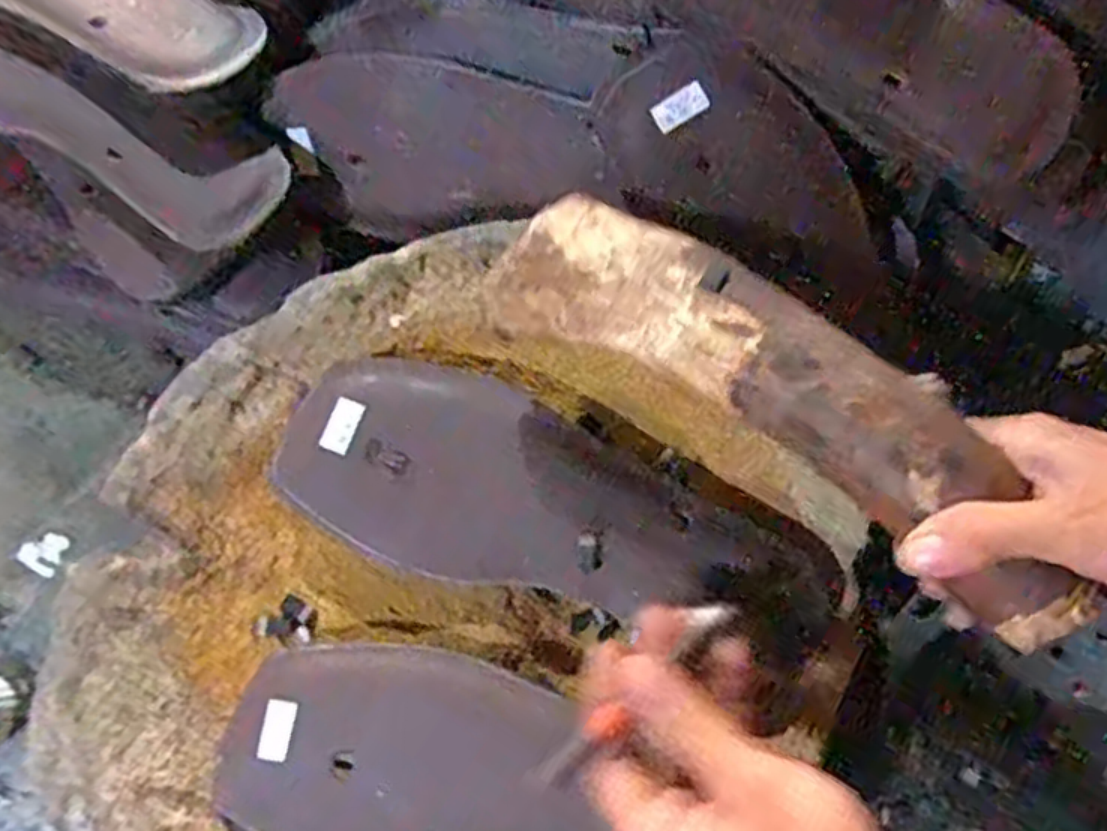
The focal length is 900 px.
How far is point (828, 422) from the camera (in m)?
0.342
